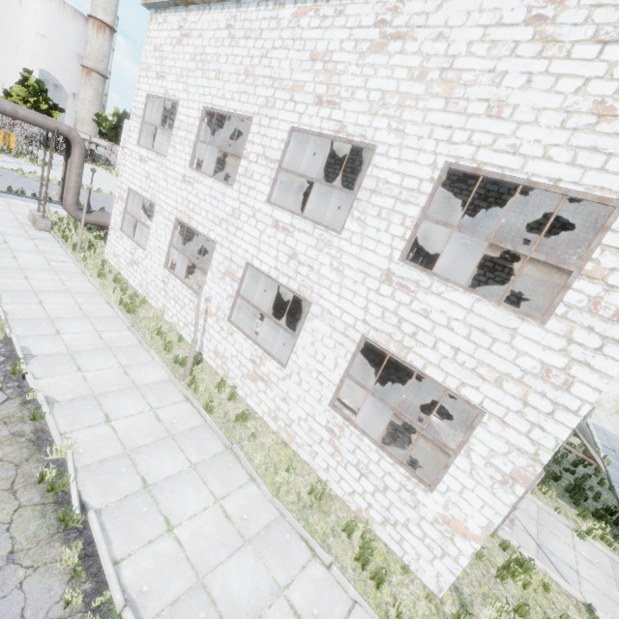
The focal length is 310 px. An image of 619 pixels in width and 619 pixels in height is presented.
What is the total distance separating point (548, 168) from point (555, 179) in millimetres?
218

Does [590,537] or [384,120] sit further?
[590,537]

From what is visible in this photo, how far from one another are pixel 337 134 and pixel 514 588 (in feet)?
37.8

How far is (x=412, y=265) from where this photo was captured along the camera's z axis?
21.6 ft

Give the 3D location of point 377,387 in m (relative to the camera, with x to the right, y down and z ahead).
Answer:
(2.91, 3.32, 13.20)

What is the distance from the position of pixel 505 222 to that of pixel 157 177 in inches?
585

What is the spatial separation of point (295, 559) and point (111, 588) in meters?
3.07

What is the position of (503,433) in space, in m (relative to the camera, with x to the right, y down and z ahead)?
(3.52, 2.25, 5.61)

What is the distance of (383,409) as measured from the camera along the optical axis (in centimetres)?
1166

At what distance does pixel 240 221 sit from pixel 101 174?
4298cm

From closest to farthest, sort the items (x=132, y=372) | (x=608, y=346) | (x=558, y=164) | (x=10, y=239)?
1. (x=608, y=346)
2. (x=558, y=164)
3. (x=132, y=372)
4. (x=10, y=239)

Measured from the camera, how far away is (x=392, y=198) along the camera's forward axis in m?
6.80

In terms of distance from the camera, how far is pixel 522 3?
211 inches

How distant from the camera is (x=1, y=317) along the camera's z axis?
8.83 meters

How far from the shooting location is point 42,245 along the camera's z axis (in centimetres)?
1446

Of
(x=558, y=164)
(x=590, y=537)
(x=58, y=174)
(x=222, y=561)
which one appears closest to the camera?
(x=558, y=164)

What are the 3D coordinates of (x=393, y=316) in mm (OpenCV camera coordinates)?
(1844, 160, 6820)

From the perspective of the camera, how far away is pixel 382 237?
22.8 feet

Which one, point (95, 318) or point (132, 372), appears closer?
point (132, 372)

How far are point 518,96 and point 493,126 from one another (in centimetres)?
54

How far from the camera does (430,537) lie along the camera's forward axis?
6402mm

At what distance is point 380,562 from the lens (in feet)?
21.5

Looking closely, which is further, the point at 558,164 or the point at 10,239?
the point at 10,239
